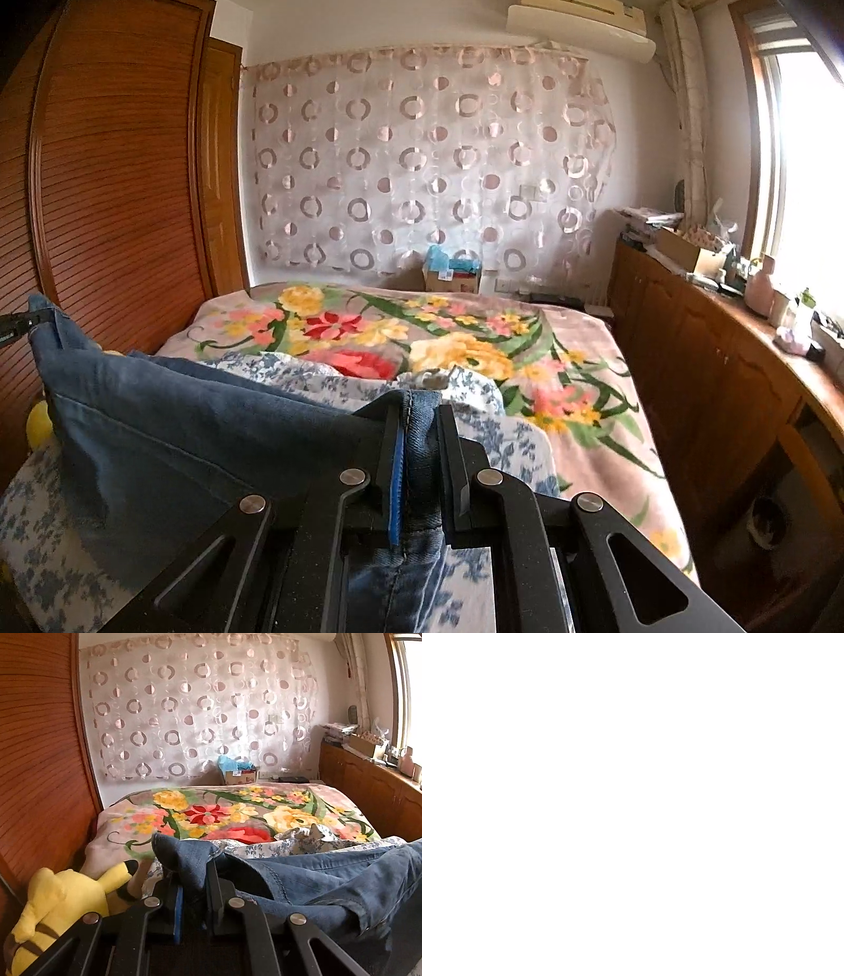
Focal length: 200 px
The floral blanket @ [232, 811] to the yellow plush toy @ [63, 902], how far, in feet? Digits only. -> 2.9
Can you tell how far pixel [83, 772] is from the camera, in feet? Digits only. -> 2.8
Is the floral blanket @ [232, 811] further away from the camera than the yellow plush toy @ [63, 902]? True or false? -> true
